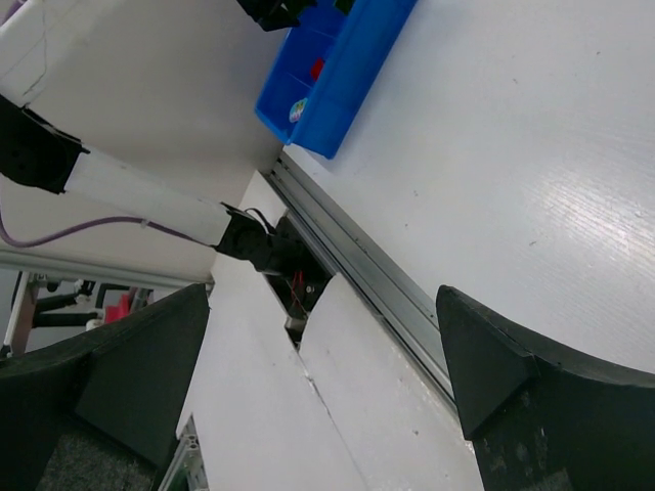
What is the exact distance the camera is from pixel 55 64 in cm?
40.9

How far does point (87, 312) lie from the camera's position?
146.0cm

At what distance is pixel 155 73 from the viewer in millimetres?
699

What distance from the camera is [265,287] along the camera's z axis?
2.423 ft

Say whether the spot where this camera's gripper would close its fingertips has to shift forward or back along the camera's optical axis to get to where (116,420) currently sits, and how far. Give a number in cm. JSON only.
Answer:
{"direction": "back", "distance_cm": 6.1}

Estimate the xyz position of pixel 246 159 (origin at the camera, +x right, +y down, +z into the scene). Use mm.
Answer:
(-190, -176, 846)

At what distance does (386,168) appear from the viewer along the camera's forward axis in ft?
1.799

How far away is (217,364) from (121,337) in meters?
0.797

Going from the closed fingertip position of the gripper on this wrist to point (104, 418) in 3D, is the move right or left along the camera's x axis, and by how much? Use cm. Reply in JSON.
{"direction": "left", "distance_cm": 4.3}

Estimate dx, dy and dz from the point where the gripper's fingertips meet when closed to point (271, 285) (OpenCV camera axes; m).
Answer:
(-0.111, 0.059, 0.578)

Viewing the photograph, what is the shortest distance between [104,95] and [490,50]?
0.618 metres

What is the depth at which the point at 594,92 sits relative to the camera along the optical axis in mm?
350

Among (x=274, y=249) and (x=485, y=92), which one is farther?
(x=274, y=249)

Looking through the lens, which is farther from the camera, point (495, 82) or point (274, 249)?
point (274, 249)

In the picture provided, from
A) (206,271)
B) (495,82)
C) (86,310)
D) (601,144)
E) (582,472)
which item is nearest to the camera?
(582,472)

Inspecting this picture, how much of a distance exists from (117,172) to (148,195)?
43 mm

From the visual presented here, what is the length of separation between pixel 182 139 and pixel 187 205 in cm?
31.3

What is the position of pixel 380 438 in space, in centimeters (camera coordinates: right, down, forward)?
(4.9, 21.9, 44.8)

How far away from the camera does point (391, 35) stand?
0.586 metres

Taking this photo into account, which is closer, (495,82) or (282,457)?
(495,82)

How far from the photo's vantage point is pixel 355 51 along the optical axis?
0.574 m

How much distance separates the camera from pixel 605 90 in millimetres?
343

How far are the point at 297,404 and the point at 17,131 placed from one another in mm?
475

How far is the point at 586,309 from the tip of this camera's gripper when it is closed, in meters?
0.267

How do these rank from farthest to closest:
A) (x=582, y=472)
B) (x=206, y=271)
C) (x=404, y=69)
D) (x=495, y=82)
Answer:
(x=206, y=271)
(x=404, y=69)
(x=495, y=82)
(x=582, y=472)

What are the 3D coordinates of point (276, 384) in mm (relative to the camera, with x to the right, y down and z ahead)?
(-95, 226, 641)

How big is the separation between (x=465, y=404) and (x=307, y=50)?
73.1 centimetres
